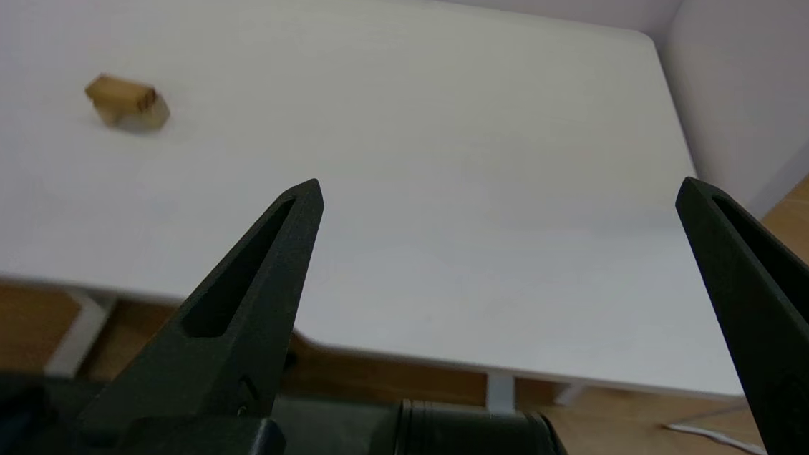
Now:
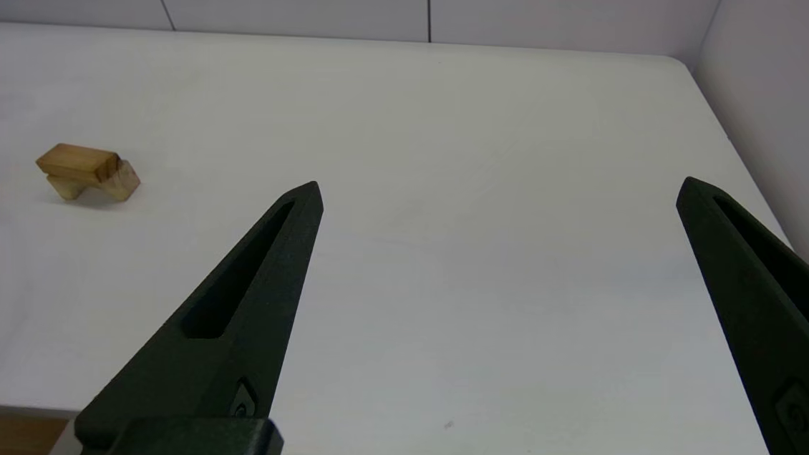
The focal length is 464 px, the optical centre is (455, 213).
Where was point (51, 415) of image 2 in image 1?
[128, 292]
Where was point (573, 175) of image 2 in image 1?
[538, 137]
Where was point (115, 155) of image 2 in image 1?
[152, 90]
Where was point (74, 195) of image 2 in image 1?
[115, 120]
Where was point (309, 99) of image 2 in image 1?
[314, 46]
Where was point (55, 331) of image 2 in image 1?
[119, 232]
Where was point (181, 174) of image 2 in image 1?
[205, 108]
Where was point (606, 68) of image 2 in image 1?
[582, 38]
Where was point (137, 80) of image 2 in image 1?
[154, 12]
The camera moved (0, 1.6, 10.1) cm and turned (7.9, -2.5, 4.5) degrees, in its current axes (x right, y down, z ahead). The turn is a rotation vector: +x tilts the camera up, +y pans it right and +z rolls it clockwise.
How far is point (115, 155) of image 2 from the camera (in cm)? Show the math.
In image 1: (152, 90)
Lens distortion: small
With the camera's turn undone = (152, 90) rotated by (-7.9, 2.5, -4.5) degrees = (181, 181)
Disparity in x = 181 - 115 = 66 px
Pixels from centre = 181 - 455 = -274 px
Depth = (focal length * move right - pixels from centre * move ahead) / disparity = (464 * 0 - (-274) * 10.1) / 66 = (0 - (-2767.4)) / 66 = 2767.4 / 66 = 41.9 cm
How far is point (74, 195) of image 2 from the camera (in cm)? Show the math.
In image 1: (115, 120)
Lens distortion: small
With the camera's turn undone = (115, 120) rotated by (-7.9, 2.5, -4.5) degrees = (146, 212)
Disparity in x = 146 - 74 = 72 px
Pixels from centre = 146 - 455 = -309 px
Depth = (focal length * move right - pixels from centre * move ahead) / disparity = (464 * 0 - (-309) * 10.1) / 72 = (0 - (-3120.9)) / 72 = 3120.9 / 72 = 43.3 cm
